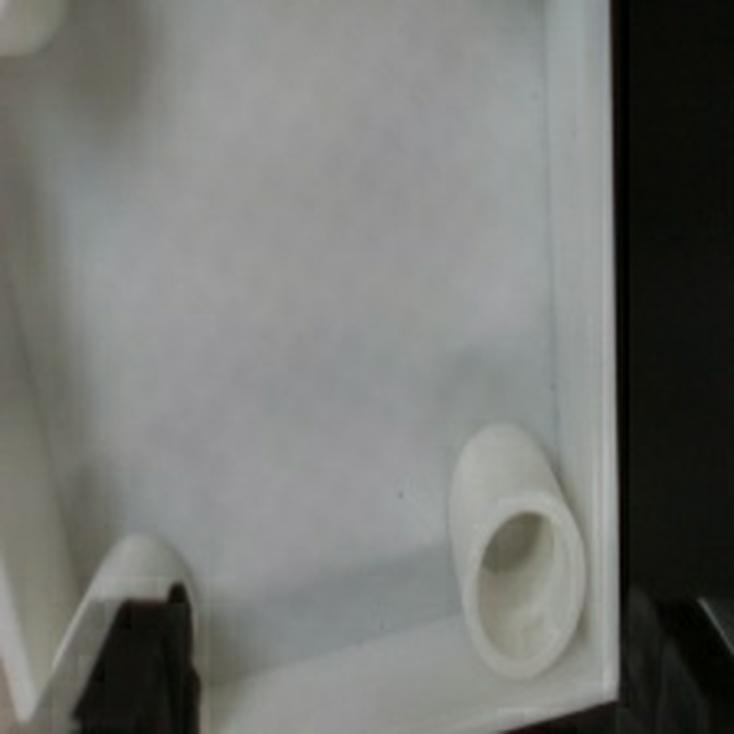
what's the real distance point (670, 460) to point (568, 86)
roughly 8.1 cm
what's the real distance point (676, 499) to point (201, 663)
roughly 15.6 cm
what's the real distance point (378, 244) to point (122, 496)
roughly 8.7 cm
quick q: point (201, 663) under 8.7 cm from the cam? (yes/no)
no
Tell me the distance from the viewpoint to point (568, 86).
roughly 12.9 cm
